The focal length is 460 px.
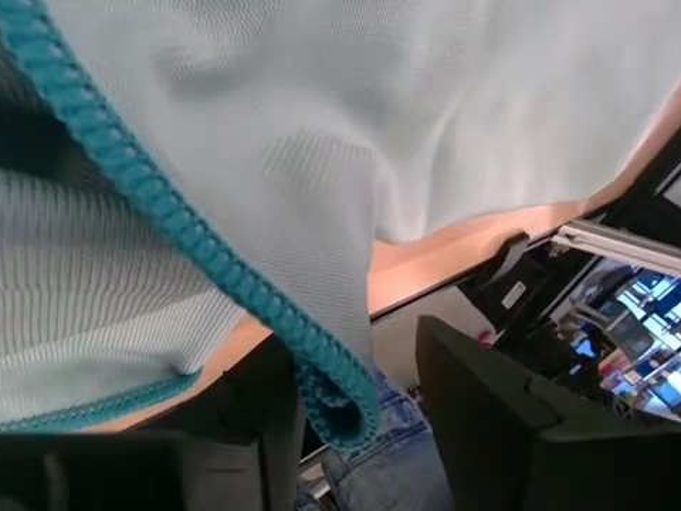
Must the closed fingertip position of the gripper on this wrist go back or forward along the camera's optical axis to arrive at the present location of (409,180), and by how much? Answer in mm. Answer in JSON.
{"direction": "forward", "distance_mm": 27}

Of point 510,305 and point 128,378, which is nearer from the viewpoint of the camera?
point 128,378

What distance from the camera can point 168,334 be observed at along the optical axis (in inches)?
5.39

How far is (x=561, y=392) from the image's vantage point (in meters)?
0.070

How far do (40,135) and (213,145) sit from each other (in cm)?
3.0

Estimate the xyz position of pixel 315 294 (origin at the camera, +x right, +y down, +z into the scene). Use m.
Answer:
(-0.005, 0.008, 0.096)

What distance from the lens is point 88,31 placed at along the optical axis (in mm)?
69

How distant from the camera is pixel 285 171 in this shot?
103 millimetres

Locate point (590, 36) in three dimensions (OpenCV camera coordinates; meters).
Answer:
(0.074, -0.065, 0.137)

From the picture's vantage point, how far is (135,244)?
0.308ft

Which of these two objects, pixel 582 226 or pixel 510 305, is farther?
pixel 510 305

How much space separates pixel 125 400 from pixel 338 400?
9.2 cm

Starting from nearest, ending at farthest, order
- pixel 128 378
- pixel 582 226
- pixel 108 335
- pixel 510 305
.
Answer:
pixel 108 335 < pixel 128 378 < pixel 582 226 < pixel 510 305

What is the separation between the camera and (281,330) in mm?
83

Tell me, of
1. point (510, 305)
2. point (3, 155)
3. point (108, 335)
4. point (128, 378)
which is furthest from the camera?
point (510, 305)

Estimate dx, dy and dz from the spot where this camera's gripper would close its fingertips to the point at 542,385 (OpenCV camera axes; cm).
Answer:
(2.5, 0.0, -3.8)

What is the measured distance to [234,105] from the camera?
0.094m

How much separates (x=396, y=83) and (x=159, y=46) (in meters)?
0.058

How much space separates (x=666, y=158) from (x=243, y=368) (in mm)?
491

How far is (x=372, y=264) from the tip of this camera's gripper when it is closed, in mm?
127

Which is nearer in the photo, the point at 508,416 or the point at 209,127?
the point at 508,416

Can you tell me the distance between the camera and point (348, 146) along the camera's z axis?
0.379ft

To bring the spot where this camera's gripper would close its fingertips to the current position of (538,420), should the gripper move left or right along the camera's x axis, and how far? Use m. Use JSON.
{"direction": "right", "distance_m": 0.020}

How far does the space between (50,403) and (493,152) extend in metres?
0.158

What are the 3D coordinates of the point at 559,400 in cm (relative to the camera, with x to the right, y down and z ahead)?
(3.1, 2.1, 6.6)

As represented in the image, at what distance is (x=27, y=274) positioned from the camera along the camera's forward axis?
8.5 centimetres
